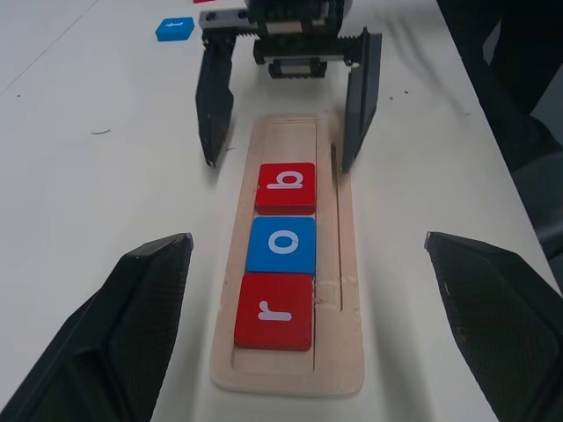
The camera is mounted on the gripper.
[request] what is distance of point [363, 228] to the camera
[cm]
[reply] About 18.2 cm.
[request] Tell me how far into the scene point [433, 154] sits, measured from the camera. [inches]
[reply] About 8.4 in.
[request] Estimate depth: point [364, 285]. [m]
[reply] About 0.163 m.
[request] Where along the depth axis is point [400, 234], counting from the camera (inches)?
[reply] About 7.0 in.
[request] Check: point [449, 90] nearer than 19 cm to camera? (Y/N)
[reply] N.
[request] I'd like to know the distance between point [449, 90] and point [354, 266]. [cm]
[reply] About 16.8 cm.
